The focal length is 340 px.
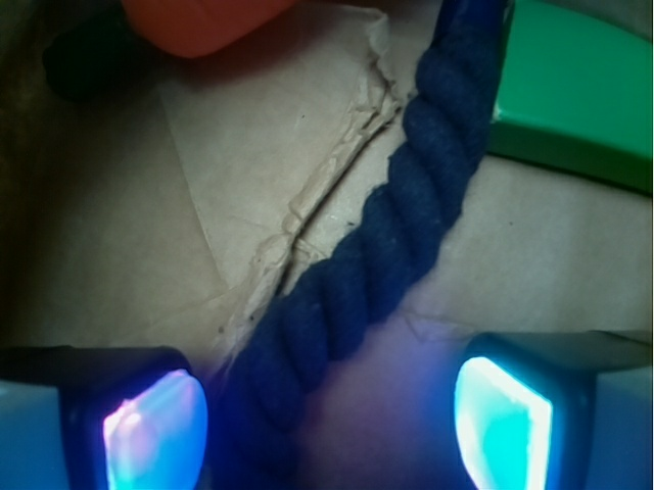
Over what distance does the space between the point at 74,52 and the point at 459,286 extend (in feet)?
0.36

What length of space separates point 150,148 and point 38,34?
0.05m

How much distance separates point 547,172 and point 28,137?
0.14m

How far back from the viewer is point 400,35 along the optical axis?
7.5 cm

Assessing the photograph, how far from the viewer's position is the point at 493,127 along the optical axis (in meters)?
0.06

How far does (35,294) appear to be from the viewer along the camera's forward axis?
0.09 metres

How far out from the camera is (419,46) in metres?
0.07

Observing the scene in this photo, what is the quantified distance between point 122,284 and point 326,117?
0.219ft

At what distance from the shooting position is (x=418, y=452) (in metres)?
0.07

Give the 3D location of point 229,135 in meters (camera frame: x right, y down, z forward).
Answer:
(-0.020, -0.028, 0.083)

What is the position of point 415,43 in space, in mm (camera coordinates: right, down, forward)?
(24, -47, 74)

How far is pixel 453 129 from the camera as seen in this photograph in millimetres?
61

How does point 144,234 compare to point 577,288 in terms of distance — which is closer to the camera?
point 577,288

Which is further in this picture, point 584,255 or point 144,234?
point 144,234

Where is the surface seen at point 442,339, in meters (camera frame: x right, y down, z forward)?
(0.028, 0.019, 0.070)

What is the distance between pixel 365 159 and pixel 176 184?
0.05m

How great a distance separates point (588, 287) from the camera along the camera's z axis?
65mm

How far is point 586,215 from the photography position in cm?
6.6

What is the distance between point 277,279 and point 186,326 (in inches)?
1.04

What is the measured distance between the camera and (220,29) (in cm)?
6.9
